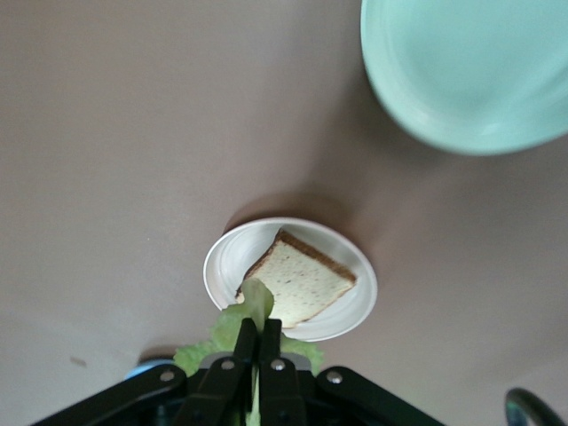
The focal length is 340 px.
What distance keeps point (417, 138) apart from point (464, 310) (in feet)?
0.775

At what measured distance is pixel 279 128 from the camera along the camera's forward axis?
310 mm

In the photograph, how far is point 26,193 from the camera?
1.316ft

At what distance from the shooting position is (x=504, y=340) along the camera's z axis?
1.411 ft

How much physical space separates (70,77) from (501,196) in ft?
1.349

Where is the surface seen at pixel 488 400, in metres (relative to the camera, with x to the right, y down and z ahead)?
(0.305, 0.280, 0.512)

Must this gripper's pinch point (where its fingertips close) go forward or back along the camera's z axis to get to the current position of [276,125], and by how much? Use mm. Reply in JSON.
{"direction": "forward", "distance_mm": 145}

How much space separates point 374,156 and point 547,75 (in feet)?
0.448

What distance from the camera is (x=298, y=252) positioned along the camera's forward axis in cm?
36.8

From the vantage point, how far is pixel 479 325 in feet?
1.380

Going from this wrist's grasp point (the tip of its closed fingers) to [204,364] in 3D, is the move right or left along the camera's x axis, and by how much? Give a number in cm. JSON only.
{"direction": "left", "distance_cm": 1.9}

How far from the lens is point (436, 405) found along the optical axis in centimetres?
54.0

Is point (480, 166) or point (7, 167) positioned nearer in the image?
point (480, 166)

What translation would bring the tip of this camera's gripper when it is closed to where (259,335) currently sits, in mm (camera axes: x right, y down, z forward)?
(-1, -7, -16)

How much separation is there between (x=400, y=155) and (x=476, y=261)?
0.155 metres

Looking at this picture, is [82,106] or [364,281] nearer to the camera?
[82,106]

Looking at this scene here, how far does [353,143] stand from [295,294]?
0.194 m

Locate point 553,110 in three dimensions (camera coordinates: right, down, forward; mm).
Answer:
(202, -79, 258)

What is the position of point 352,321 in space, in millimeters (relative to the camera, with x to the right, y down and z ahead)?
(81, 131, 418)

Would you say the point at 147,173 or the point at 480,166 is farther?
the point at 147,173

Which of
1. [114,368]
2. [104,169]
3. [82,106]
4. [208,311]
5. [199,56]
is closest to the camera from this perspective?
[199,56]

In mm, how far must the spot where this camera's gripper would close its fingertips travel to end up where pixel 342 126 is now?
202

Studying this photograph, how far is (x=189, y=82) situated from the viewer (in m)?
0.297

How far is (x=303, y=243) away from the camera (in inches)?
14.54

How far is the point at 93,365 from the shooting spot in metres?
0.626

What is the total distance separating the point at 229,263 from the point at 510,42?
0.331 m

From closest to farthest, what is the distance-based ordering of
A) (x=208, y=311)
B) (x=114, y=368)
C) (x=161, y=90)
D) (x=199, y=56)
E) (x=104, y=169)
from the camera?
1. (x=199, y=56)
2. (x=161, y=90)
3. (x=104, y=169)
4. (x=208, y=311)
5. (x=114, y=368)
